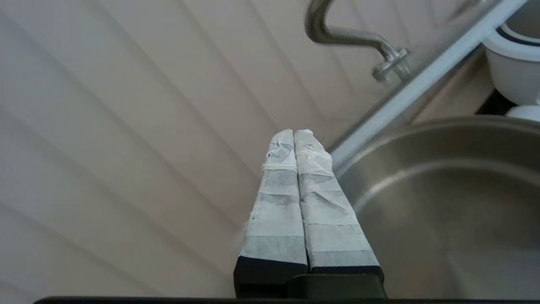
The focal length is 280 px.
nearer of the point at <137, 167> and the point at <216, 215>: the point at <137, 167>
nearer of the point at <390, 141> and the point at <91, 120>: the point at <91, 120>
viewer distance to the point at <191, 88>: 34.8cm
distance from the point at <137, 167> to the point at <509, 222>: 45.8cm
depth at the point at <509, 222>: 32.3cm
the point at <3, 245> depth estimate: 30.9cm
